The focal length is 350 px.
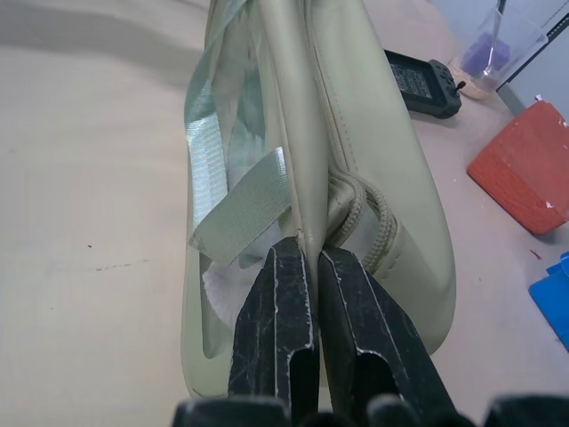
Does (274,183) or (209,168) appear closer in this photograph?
(274,183)

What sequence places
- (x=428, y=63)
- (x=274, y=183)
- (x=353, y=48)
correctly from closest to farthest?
(x=274, y=183) < (x=353, y=48) < (x=428, y=63)

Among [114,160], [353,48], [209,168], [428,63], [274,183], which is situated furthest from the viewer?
[428,63]

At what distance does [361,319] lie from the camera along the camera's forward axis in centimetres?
6.5

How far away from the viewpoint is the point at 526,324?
0.347 meters

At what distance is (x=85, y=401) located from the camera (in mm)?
191

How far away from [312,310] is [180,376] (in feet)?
0.607

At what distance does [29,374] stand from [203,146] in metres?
0.160

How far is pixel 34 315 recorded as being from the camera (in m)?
0.204

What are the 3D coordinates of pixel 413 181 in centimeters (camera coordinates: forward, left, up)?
(13.1, -5.0, 1.2)

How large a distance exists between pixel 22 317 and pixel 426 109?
48.7cm

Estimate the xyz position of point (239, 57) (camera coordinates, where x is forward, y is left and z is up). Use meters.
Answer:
(0.167, 0.019, 0.074)

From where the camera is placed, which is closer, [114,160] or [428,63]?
[114,160]

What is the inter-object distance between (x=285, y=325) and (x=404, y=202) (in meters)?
0.078

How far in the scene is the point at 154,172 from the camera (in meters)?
0.290

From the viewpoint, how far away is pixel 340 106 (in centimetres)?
13.5

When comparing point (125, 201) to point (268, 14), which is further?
point (125, 201)

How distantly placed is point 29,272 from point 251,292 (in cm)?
20.7

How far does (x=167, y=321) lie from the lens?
23.1 cm

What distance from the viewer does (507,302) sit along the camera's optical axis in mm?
354

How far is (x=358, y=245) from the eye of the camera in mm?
102

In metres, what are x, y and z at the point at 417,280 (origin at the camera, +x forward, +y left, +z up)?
(0.111, -0.044, -0.022)

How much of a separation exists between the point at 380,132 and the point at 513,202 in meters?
0.379
